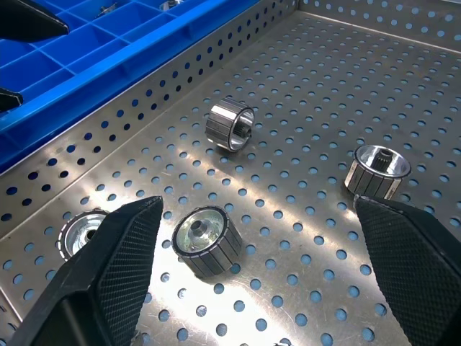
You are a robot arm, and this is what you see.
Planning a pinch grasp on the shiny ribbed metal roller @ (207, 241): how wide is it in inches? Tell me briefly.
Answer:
About 1.4 inches.
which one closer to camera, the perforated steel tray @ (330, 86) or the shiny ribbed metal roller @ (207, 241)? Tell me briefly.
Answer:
The shiny ribbed metal roller.
